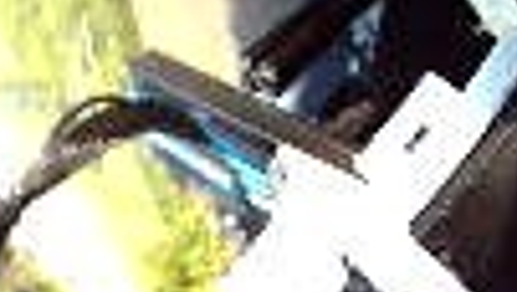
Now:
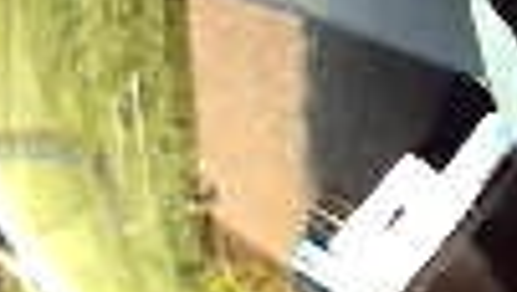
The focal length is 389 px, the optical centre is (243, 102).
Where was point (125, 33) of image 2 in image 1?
out of view
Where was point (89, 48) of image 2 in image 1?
[44, 0]
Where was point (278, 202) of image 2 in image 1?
hidden
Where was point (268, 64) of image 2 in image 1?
out of view
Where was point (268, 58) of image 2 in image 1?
out of view
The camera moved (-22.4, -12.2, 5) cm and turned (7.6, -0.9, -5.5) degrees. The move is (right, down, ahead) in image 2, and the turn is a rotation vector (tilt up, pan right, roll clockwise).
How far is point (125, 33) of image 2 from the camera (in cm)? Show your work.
Match in image 1: out of view, so can't triangulate
Depth ≈ 198.6 cm
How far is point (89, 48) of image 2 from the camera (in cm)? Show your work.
Match in image 1: (44, 0)
Lens distortion: too large to triangulate
Depth ≈ 240.8 cm
